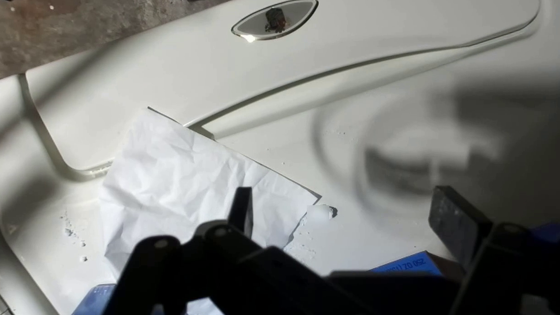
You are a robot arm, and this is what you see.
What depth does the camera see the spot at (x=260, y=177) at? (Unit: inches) The depth is 13.9 inches.
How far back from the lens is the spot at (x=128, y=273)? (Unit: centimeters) Depth: 9.4 centimeters.
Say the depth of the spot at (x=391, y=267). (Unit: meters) I'd estimate 0.395 meters.
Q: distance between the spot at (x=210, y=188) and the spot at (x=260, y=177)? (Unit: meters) About 0.055 meters.
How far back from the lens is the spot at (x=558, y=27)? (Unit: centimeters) Around 34.1 centimeters.
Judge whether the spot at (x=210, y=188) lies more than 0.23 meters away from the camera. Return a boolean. True
